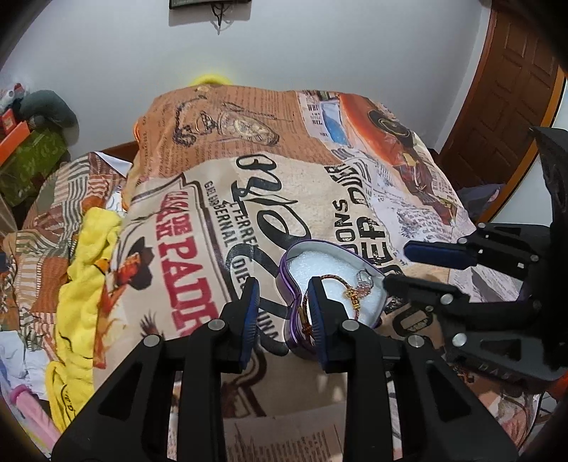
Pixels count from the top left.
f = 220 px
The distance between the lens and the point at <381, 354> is 6.1 centimetres.
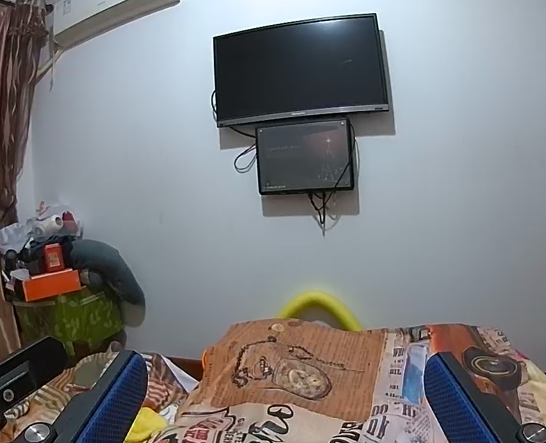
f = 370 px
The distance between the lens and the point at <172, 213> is 176.0 centimetres.
